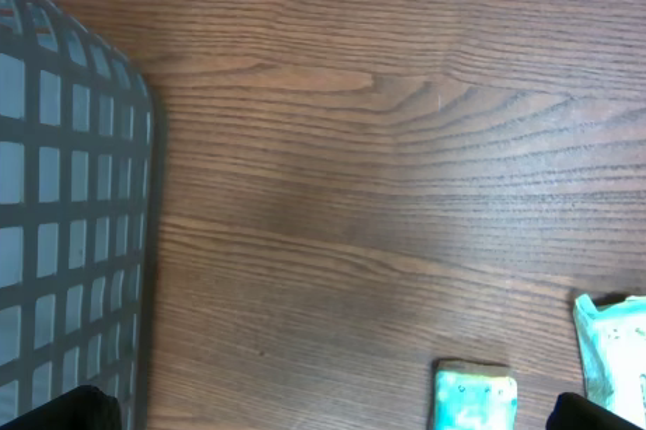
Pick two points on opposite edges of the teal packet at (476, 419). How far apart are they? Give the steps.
True size ≈ 5.2 cm
Edges: (434, 414), (513, 425)
Apparent size = sqrt((513 - 434)^2 + (425 - 414)^2) = 80 px
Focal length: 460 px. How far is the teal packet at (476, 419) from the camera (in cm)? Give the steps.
Distance from the camera = focal length * true size / apparent size = 460 * 5.2 / 80 = 29.9 cm
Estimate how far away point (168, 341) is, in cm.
37.2
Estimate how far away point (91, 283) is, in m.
0.260
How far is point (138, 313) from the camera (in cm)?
32.6
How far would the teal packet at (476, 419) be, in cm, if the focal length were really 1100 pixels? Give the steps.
Distance from the camera = focal length * true size / apparent size = 1100 * 5.2 / 80 = 71.5 cm
